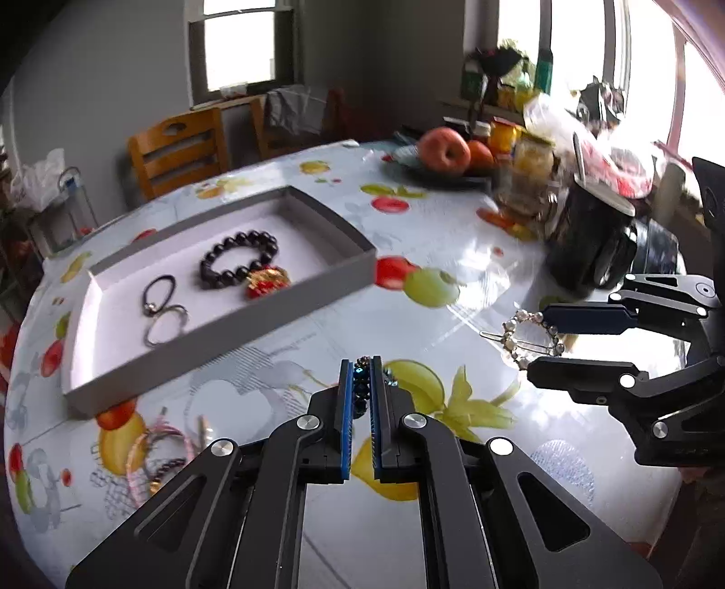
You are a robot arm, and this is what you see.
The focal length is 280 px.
**How far off is the shallow grey box seen at column 227, row 317 from whoever took this picture? Use inches.**
Approx. 6.7 inches

**Relative to the camera, is the point at column 432, row 214 nearer than the black mug seen at column 589, row 245? Return a boolean.**
False

**I want to know how far the point at column 310, row 507 is from the camera. Use inches.**
Approx. 4.7 inches

**does the point at column 361, row 245 sit further than 20 inches away from the lens
Return a boolean.**
False

**What's the depth of the point at column 260, row 130 in this frame? Use inches.**
Approx. 36.1 inches

**If you measured straight from the black mug seen at column 589, row 245 to the shallow grey box seen at column 227, row 317 with a ruler, what would you get? Use inches.**
Approx. 13.1 inches

**Has the point at column 163, row 177 got more than 23 inches of space between it and the camera? Return a boolean.**
True

